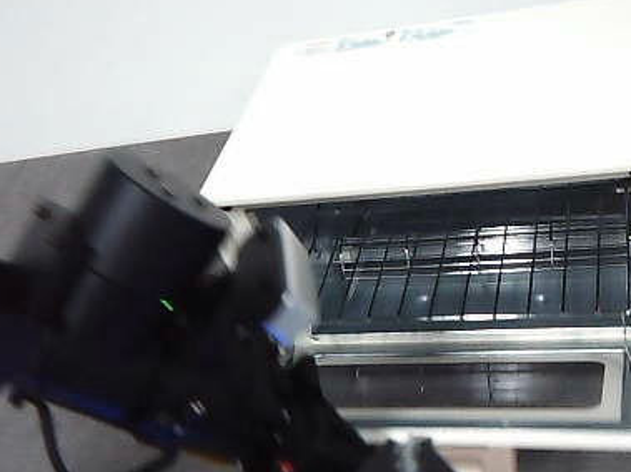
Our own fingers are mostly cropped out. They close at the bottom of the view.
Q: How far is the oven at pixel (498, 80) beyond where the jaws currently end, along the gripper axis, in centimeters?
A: approx. 42.2 centimeters
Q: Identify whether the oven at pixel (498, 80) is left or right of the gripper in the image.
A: right
